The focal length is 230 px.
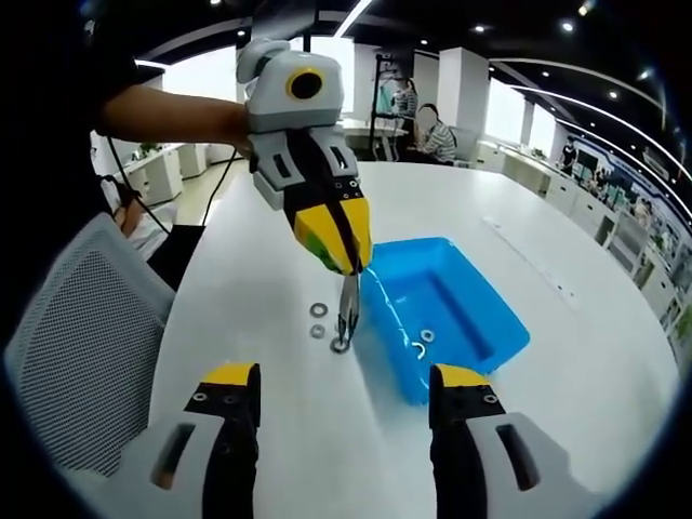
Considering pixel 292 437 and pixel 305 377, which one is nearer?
pixel 292 437

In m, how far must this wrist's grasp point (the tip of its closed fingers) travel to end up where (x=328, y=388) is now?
0.069

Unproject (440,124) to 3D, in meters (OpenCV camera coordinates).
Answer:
(0.888, -1.329, 1.745)

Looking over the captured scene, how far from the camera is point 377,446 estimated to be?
0.442ft

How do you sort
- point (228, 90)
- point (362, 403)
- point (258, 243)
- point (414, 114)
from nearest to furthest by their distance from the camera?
point (362, 403), point (258, 243), point (414, 114), point (228, 90)

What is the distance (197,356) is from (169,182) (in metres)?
3.342

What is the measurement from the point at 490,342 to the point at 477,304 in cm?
4.5

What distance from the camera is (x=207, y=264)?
296 mm

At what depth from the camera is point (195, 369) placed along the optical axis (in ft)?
0.561

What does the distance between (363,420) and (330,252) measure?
13.6 centimetres

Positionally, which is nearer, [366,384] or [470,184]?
[366,384]

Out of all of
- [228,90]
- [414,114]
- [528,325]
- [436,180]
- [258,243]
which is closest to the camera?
[528,325]

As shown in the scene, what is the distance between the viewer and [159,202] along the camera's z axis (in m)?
2.381

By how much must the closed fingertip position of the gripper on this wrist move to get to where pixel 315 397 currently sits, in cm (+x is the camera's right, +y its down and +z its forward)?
(-3.1, 5.0, 4.3)

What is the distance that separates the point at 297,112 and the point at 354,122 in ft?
9.407

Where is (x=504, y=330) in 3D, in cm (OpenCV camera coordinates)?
(15.4, 6.4, 17.9)

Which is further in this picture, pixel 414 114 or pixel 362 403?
pixel 414 114

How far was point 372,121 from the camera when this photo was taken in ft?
5.373

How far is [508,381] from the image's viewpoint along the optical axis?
0.552ft

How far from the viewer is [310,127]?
165 mm

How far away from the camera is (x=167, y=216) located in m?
0.804

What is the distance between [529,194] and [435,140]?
1423 mm

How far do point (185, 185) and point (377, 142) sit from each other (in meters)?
3.035

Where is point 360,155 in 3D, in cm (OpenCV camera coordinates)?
(16.4, -133.4, 255.6)

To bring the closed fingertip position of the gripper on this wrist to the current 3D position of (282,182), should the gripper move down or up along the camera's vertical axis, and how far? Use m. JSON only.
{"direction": "up", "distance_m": 0.117}

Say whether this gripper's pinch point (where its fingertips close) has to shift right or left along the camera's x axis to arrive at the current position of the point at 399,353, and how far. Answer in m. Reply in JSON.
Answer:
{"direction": "right", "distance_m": 0.039}

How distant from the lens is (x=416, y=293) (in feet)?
0.870
